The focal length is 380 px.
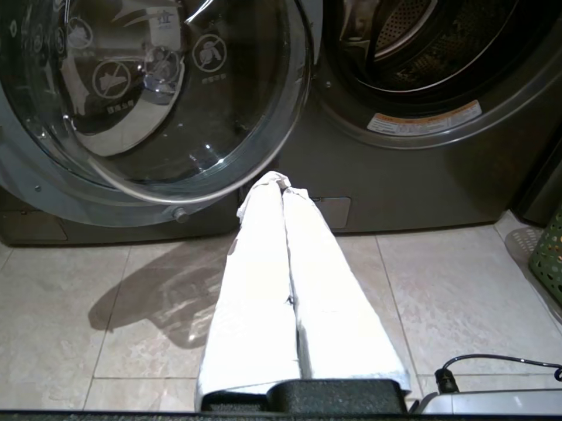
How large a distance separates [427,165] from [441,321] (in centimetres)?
34.8

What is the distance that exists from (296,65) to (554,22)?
49.6cm

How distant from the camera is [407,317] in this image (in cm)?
86.7

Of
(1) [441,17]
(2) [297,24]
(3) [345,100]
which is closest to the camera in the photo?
(2) [297,24]

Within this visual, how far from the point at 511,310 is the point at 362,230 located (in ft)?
1.209

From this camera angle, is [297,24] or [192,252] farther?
[192,252]

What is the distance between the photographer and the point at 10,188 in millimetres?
456

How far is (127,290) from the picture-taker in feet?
2.921

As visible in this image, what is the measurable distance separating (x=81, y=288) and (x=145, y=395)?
0.331 m

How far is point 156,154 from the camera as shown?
0.800 m

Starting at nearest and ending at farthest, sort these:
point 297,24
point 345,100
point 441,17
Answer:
point 297,24
point 345,100
point 441,17

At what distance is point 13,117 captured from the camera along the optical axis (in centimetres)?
40.5

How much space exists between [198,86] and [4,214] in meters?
0.597

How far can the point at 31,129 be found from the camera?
42.6 centimetres

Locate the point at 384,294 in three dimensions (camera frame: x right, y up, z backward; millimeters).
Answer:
(239, -197, -907)

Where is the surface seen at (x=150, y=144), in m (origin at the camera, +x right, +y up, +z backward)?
(-0.278, 0.140, -0.781)

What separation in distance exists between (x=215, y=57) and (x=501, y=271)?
2.729 feet

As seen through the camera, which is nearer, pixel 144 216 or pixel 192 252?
pixel 144 216

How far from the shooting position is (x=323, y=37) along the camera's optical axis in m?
0.708

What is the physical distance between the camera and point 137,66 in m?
0.667

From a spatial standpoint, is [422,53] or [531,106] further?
[422,53]

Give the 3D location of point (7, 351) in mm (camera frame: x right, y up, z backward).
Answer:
(-597, -309, -766)

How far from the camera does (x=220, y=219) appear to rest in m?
0.967
